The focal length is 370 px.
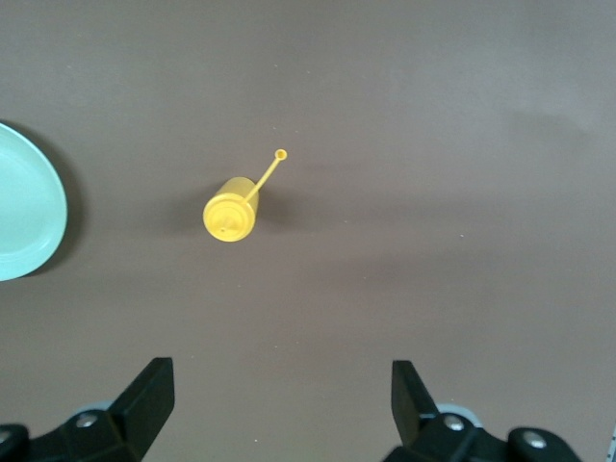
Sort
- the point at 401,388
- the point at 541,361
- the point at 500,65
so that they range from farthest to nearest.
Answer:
1. the point at 541,361
2. the point at 500,65
3. the point at 401,388

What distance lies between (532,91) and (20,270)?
0.699 m

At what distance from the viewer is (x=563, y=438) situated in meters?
0.661

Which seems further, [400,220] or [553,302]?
[553,302]

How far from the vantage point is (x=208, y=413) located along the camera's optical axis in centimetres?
56.6

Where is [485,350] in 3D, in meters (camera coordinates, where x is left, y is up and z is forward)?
(-0.280, -0.189, 0.592)

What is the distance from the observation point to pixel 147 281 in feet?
1.649

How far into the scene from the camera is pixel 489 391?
2.015ft

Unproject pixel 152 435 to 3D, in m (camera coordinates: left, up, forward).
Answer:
(0.056, -0.073, 0.132)

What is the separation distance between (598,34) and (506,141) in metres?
0.175

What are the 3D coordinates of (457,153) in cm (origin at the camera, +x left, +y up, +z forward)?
(-19.9, 10.7, 50.3)

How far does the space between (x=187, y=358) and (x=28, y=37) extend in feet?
1.455

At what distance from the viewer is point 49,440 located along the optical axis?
10.3 centimetres

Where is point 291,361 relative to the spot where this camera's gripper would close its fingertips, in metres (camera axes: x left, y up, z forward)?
(0.018, -0.134, 0.394)

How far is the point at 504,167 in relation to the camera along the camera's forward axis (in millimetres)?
516

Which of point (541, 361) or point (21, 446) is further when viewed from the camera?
point (541, 361)

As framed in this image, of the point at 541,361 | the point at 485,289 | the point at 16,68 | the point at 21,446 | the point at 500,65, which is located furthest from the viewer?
the point at 541,361

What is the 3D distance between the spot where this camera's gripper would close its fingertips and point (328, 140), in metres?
0.365

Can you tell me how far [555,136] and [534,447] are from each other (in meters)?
0.541

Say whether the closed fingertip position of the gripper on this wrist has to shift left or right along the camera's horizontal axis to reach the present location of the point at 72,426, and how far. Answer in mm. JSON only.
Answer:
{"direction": "left", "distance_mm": 55}

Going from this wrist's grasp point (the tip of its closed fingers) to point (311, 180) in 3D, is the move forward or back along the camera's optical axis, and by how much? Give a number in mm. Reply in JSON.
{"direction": "forward", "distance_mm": 327}

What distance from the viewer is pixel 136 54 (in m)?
0.432

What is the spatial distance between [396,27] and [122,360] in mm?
579

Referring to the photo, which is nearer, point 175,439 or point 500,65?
point 500,65

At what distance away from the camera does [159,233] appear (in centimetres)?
48.8

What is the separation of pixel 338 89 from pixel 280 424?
506 mm

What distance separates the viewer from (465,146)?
502mm
